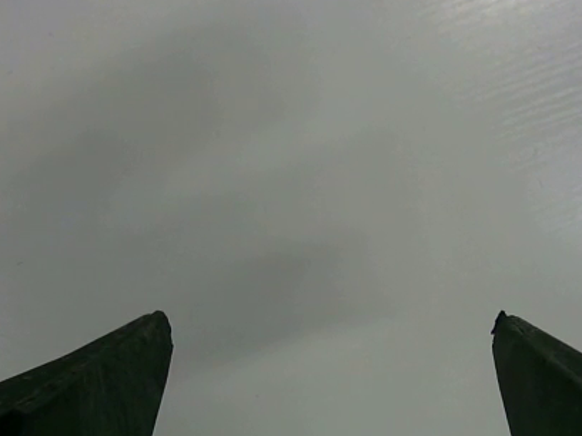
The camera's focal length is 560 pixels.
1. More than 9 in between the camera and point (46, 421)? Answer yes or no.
No
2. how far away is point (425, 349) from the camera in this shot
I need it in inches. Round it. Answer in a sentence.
The distance from the camera to point (425, 349) is 12 in.
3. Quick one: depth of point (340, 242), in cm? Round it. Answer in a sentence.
The depth of point (340, 242) is 28 cm.
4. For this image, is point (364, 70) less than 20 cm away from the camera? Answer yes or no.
No
